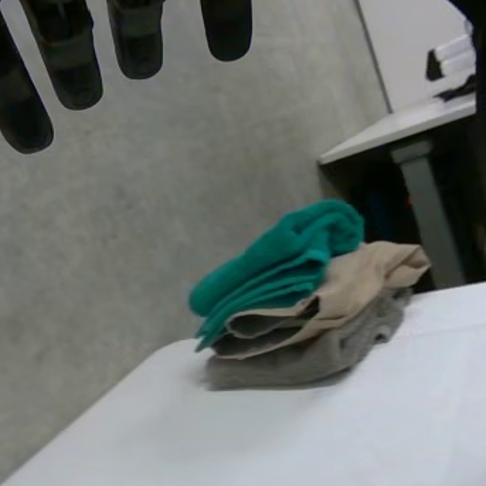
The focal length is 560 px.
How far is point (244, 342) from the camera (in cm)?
65.5
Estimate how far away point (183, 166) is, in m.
1.15
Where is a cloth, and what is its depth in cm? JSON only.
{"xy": [379, 265], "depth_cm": 65.3}
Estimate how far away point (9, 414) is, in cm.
71.5
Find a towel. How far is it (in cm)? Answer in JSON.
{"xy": [281, 268], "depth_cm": 60.4}
